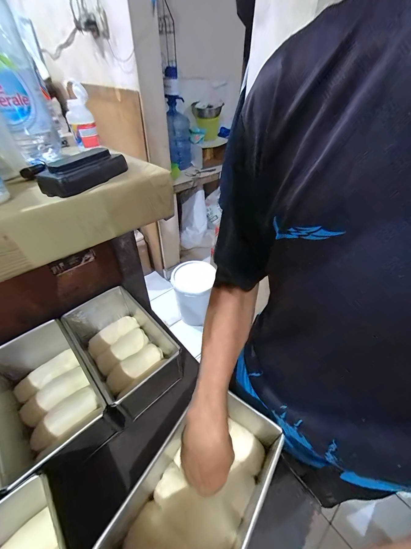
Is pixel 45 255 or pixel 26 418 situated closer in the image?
pixel 45 255

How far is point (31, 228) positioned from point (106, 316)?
16.28 inches

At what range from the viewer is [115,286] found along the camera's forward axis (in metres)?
0.566

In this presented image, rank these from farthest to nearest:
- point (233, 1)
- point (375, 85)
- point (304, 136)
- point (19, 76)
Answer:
point (233, 1), point (19, 76), point (304, 136), point (375, 85)

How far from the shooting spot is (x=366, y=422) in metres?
0.225

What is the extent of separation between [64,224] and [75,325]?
0.382 metres

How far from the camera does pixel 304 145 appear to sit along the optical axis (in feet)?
0.570

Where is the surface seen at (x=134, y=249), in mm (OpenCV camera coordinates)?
(-166, -58, 517)

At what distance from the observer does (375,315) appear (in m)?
0.228

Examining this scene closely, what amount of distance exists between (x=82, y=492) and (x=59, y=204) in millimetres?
478

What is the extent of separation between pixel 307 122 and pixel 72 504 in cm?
61.6

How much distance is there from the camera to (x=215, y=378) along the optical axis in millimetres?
317

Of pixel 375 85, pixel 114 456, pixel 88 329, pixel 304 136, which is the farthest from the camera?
pixel 88 329

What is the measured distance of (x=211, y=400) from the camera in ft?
0.990

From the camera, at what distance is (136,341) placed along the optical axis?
58.2 centimetres

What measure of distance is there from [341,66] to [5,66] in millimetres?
360

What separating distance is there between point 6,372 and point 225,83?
209.7 cm

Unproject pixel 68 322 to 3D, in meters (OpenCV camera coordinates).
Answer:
(-0.326, 0.113, 0.523)

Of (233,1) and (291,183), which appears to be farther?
(233,1)

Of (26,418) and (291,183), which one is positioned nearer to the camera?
(291,183)

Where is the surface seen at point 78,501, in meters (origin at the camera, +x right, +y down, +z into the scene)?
(-0.214, 0.383, 0.373)

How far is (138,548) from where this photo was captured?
32.9 centimetres

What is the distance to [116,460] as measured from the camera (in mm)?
426
